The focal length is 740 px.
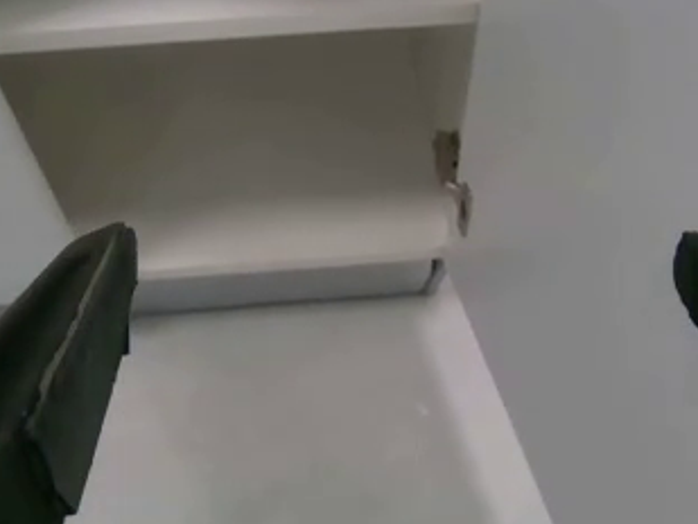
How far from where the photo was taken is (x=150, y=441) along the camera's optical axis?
75.9 centimetres

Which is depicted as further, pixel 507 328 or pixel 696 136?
pixel 507 328

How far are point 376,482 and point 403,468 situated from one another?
0.030m

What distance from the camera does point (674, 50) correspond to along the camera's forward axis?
0.331m

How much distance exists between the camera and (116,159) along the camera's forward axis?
81.4cm

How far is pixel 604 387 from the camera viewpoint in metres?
0.465

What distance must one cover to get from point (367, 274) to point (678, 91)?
0.526m

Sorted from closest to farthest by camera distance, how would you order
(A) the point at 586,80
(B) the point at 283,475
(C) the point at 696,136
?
(C) the point at 696,136 → (A) the point at 586,80 → (B) the point at 283,475

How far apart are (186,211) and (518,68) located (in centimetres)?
40.2

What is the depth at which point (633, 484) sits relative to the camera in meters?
0.450

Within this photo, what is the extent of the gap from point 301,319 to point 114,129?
0.986 ft

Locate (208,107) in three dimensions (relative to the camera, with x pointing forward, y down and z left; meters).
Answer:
(0.853, -0.179, 0.161)

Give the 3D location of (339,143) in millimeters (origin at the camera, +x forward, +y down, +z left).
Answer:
(822, -132, 10)

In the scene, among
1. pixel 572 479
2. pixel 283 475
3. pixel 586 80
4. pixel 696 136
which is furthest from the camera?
pixel 283 475

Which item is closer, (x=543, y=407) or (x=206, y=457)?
(x=543, y=407)

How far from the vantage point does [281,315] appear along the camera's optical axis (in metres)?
0.840

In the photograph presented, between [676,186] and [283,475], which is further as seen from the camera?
[283,475]

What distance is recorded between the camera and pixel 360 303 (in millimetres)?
843

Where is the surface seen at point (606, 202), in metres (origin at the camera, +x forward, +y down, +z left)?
(0.419, -0.034, -0.147)

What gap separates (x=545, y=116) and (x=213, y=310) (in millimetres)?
485

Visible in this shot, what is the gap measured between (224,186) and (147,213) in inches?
3.36

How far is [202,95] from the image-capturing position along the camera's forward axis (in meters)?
0.861

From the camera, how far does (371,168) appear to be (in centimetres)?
80.3
